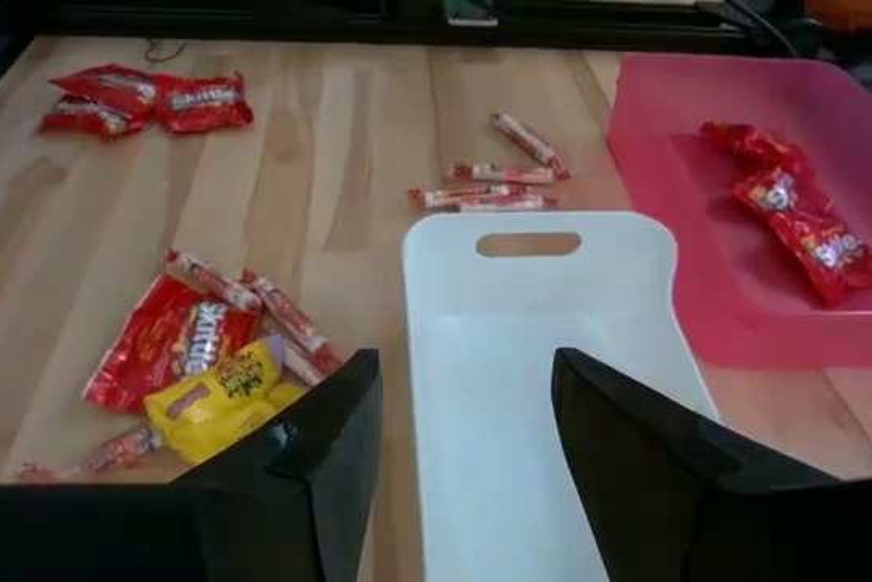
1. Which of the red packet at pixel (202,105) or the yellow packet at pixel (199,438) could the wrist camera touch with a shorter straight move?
the yellow packet
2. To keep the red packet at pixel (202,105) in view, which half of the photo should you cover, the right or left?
right
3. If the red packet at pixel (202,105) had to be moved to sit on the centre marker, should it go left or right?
right
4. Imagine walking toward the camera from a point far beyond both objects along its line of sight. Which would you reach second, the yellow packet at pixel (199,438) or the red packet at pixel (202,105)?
the yellow packet
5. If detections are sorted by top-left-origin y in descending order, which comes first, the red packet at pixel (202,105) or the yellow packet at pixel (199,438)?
the yellow packet
